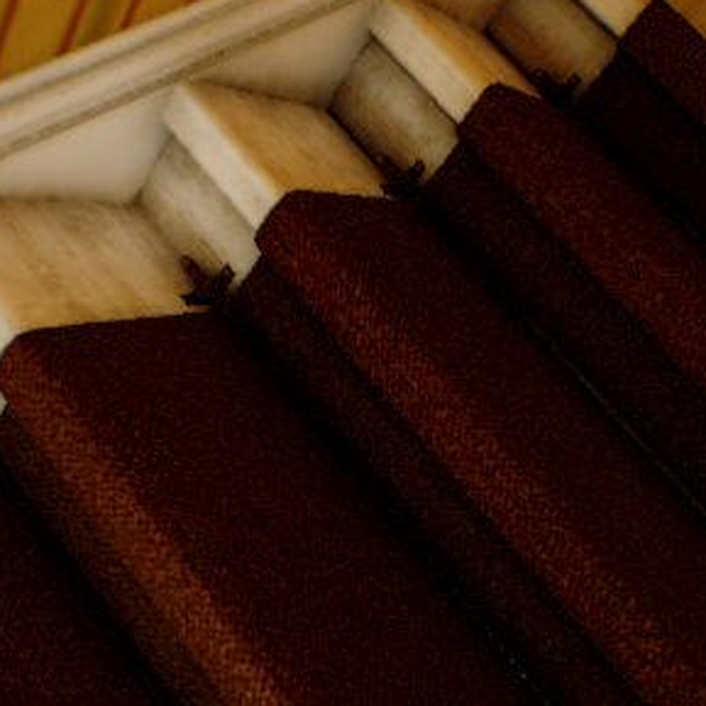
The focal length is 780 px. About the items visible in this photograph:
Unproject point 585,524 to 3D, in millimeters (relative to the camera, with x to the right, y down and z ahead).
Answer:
(298, 223, 975)

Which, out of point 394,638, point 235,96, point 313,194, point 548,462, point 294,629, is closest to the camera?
point 294,629

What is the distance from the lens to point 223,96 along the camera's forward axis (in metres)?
1.29

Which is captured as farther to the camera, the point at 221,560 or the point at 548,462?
the point at 548,462

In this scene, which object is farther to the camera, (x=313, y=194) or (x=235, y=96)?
(x=235, y=96)

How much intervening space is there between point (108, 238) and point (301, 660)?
73 cm

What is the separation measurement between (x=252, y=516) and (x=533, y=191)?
0.69m

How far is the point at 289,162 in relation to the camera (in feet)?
4.15

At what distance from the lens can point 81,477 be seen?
94 cm

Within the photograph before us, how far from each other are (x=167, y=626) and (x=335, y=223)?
0.61 m

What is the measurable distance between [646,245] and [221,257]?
66 cm

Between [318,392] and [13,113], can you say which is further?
[318,392]

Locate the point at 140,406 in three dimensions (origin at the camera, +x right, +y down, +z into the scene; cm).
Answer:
(-27, 7, 100)

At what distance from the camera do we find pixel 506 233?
1.37 meters

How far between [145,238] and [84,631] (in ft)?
2.10

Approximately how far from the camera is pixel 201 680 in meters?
0.94

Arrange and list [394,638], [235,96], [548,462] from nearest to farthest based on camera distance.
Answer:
1. [394,638]
2. [548,462]
3. [235,96]

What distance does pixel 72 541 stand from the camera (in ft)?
3.41

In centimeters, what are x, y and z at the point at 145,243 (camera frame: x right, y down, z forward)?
(-33, -17, 131)

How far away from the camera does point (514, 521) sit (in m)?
1.00

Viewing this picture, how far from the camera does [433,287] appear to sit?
1.23m

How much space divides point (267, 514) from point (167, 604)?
17cm

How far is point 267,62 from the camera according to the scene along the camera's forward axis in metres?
1.34
